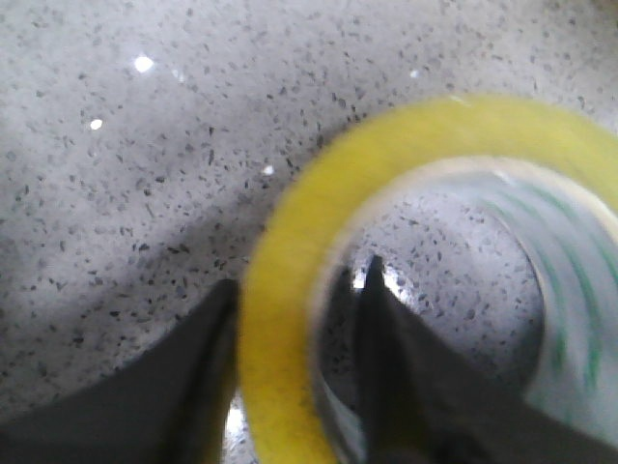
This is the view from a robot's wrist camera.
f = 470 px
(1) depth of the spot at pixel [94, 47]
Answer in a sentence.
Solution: Its depth is about 15.0 centimetres.
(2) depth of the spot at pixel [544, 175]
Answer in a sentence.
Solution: Its depth is about 10.3 centimetres.
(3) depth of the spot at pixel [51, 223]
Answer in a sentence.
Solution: Its depth is about 14.6 centimetres.
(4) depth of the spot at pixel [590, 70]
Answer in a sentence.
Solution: Its depth is about 15.7 centimetres.
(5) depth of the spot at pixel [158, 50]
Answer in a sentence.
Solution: Its depth is about 15.1 centimetres.
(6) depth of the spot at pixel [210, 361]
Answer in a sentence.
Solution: Its depth is about 8.9 centimetres.
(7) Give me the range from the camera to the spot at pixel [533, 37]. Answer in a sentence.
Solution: I'd say 15.7 centimetres.
